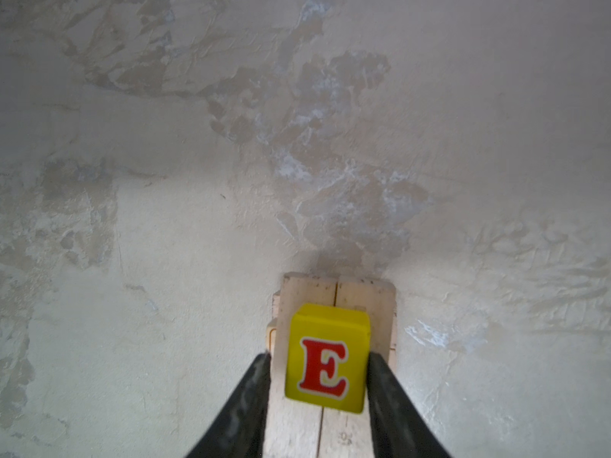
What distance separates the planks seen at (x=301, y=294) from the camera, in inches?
Roughly 4 in.
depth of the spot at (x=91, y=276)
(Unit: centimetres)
The spot at (x=91, y=276) sits about 21 cm away.
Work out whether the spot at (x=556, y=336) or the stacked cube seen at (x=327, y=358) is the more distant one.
The spot at (x=556, y=336).
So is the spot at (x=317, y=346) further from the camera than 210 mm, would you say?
no
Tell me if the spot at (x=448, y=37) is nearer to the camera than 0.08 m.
no
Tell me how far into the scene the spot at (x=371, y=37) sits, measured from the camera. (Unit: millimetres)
165 mm from the camera.
